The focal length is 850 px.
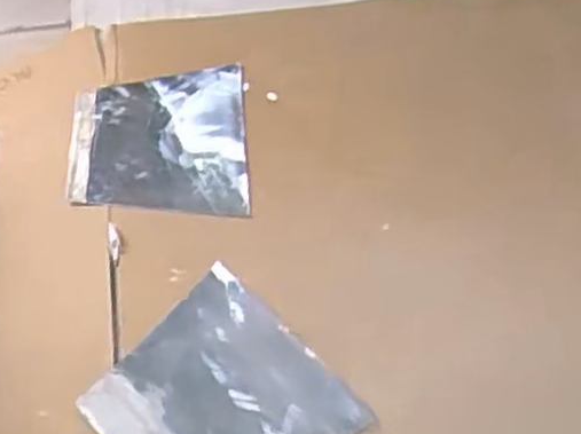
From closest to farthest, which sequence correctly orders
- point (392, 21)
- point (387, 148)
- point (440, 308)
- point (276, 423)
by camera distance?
point (276, 423) → point (440, 308) → point (387, 148) → point (392, 21)

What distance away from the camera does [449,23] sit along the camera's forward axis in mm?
536

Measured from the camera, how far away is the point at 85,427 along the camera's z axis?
0.39 metres

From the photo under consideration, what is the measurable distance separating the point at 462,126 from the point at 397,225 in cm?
8.1

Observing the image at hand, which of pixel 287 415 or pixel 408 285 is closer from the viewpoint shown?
pixel 287 415

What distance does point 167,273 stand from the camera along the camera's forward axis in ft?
1.43

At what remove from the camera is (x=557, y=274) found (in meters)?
0.45

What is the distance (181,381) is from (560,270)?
207 mm

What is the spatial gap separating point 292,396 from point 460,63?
24.1 centimetres

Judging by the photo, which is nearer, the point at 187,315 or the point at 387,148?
the point at 187,315

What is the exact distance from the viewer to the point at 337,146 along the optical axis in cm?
48.5

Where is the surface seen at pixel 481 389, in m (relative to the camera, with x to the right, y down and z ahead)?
(0.091, 0.082, 0.411)

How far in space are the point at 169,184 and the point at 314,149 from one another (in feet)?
0.28

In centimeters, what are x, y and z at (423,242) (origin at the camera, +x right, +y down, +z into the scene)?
(7.0, 1.3, 45.6)

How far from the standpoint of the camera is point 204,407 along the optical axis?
0.40 metres

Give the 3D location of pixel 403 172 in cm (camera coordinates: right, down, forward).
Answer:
(6.3, -2.5, 47.7)

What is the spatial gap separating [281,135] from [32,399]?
7.87 inches

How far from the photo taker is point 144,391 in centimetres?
40.0

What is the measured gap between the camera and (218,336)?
1.373 feet

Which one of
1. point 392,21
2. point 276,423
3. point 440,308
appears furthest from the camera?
point 392,21

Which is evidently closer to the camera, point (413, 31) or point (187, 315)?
point (187, 315)

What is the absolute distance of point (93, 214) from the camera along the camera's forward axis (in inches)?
18.20
